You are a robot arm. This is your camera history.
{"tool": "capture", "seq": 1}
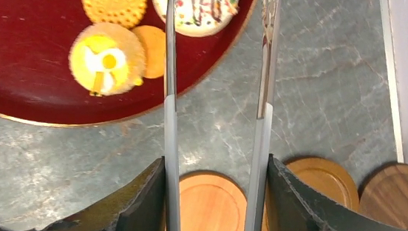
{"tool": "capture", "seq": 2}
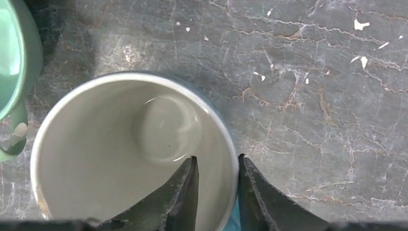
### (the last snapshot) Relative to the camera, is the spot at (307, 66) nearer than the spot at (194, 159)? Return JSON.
{"answer": false}

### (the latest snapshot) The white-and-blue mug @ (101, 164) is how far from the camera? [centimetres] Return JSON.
{"answer_cm": 17.6}

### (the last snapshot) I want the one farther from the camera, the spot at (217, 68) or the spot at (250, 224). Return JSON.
{"answer": "spot at (217, 68)"}

